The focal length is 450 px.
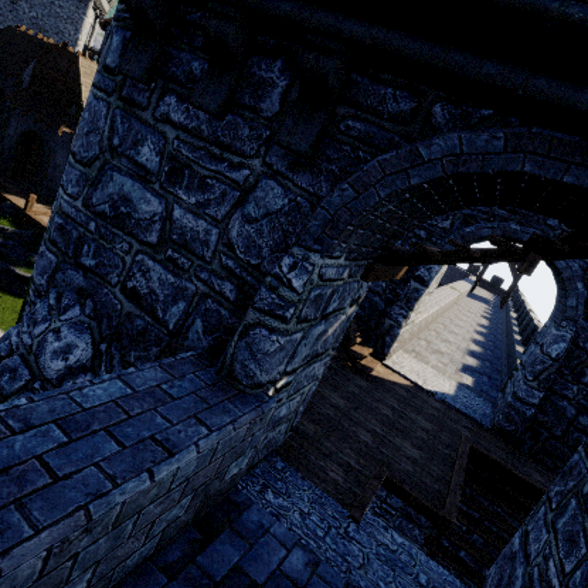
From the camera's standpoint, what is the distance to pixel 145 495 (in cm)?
269

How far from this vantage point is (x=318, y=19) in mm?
3328

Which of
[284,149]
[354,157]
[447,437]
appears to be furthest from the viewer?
[447,437]

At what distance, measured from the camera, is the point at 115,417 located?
118 inches

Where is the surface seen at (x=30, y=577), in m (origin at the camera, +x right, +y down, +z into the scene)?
(-1.22, 1.30, 2.05)

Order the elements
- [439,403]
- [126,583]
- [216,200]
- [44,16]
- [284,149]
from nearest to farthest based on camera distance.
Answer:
1. [126,583]
2. [284,149]
3. [216,200]
4. [439,403]
5. [44,16]

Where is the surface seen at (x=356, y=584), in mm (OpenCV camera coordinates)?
(623, 2953, 4726)

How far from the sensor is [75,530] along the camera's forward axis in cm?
221

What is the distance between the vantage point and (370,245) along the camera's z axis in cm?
475

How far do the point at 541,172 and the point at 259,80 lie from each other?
2429 mm

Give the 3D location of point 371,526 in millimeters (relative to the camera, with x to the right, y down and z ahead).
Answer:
(943, 2850, 5700)

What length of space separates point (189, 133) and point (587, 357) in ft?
31.8

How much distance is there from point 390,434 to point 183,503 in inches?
218

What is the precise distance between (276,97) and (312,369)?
3.07 m

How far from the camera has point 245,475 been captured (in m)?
5.45

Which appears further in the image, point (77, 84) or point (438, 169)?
point (77, 84)

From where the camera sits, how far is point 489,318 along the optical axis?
3137 cm

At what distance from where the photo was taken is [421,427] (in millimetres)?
9119

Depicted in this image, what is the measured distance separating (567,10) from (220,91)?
263 cm

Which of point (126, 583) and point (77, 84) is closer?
point (126, 583)

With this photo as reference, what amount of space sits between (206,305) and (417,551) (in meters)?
4.03

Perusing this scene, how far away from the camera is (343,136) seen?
3.74 m

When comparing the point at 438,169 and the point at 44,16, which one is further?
the point at 44,16
